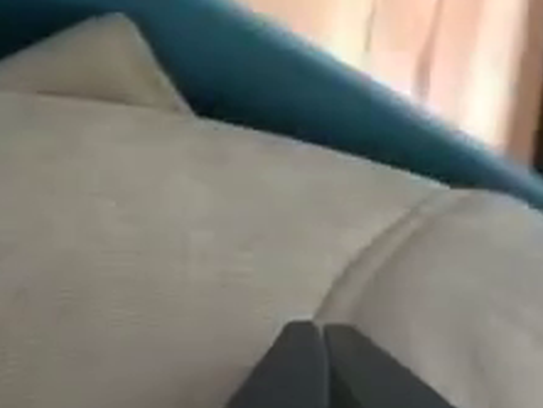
(1) The spot at column 401, row 224 vs the spot at column 52, row 251: is the first one farther from the camera? Reply YES or NO.
Solution: YES
(2) How far does the beige hat at pixel column 84, row 271 lie from the point of view of this shot? Tell me briefly.
Solution: The beige hat at pixel column 84, row 271 sits about 4.0 inches away.
(3) Does the spot at column 347, row 227 lie beyond 6.6 inches of the camera? Reply YES or NO.
Solution: NO
